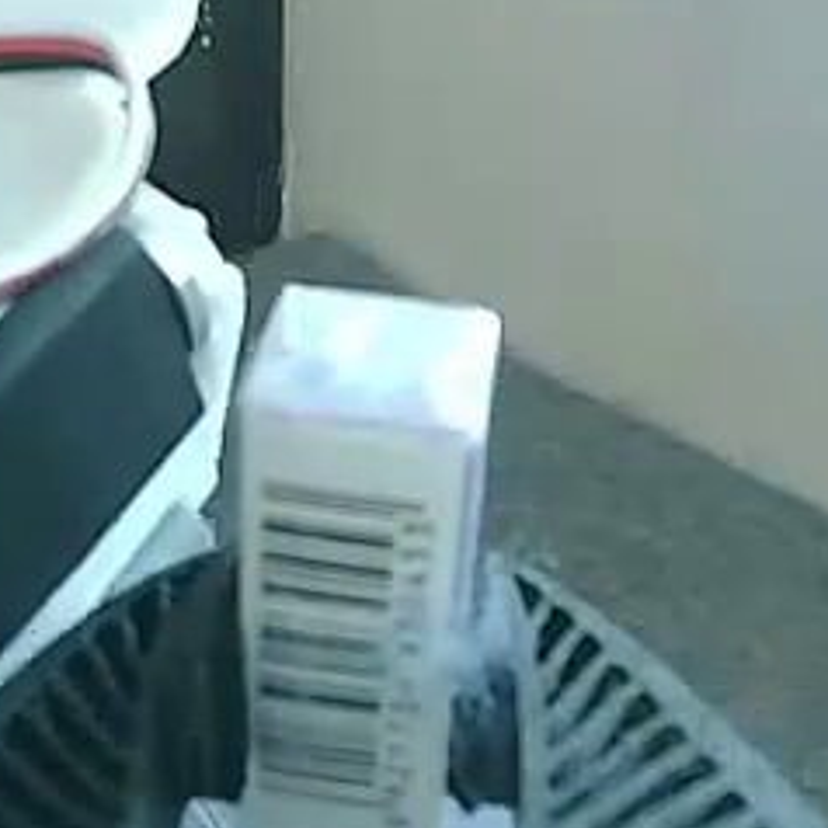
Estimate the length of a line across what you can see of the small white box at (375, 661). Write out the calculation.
Actual span ~ 1.5 cm
Edges: (247, 650), (451, 668)
Apparent span = sqrt((451 - 247)**2 + (668 - 650)**2) = 205 px
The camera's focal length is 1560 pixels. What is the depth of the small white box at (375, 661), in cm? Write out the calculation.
Distance = focal length * actual span / apparent span = 1560 * 1.5 / 205 = 11.4 cm
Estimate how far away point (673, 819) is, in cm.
9.5
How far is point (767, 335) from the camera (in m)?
0.563
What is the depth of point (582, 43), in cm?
59.6
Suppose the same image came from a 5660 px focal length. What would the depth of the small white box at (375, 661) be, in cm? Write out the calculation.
Distance = focal length * actual span / apparent span = 5660 * 1.5 / 205 = 41.4 cm
